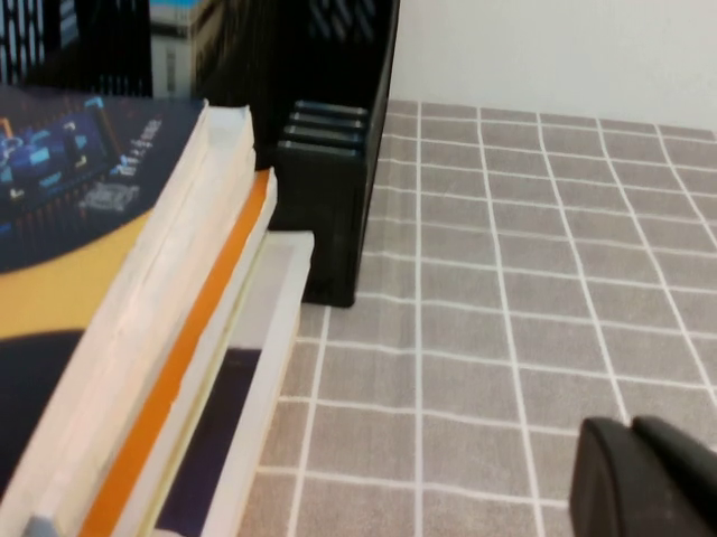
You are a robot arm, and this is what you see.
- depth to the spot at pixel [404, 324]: 13.9 inches
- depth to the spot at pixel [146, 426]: 7.4 inches
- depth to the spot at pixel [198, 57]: 14.0 inches
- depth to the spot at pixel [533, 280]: 15.6 inches
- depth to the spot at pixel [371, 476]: 11.1 inches
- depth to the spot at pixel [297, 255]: 12.6 inches
